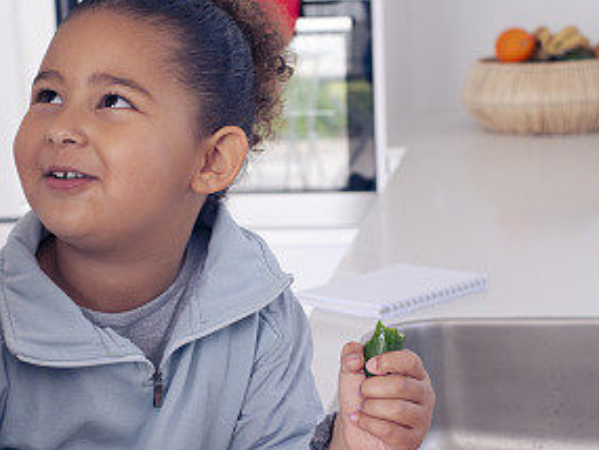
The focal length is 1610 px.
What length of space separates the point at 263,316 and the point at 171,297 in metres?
0.08

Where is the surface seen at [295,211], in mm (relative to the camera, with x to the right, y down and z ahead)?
(-9, -28, 3362)

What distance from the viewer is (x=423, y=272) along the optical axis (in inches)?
83.7

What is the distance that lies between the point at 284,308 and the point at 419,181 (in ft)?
5.37

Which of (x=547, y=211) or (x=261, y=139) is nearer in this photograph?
(x=261, y=139)

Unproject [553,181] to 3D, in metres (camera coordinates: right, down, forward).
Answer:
(0.45, -0.08, 2.87)

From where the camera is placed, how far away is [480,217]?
259 centimetres

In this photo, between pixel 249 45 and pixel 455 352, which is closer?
pixel 249 45

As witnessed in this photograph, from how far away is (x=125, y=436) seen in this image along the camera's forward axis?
1.28 m

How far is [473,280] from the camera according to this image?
2.08m

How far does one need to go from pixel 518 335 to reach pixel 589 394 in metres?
0.11

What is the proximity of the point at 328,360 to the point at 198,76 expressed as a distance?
0.52 m

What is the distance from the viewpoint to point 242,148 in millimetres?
1375

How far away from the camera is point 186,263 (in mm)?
1379

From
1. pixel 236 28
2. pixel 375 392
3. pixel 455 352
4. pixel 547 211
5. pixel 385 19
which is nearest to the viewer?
pixel 375 392

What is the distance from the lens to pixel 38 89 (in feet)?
4.28

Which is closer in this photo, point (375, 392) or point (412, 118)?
point (375, 392)

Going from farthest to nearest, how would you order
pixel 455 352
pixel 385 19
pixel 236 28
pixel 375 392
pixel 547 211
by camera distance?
pixel 385 19 > pixel 547 211 > pixel 455 352 > pixel 236 28 > pixel 375 392

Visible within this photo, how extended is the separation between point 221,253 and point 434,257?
1008 mm

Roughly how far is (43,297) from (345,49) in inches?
81.3

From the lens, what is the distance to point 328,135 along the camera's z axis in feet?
10.8

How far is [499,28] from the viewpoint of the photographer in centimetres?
392

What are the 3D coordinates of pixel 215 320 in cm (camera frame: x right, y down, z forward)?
(-7, 8, 129)
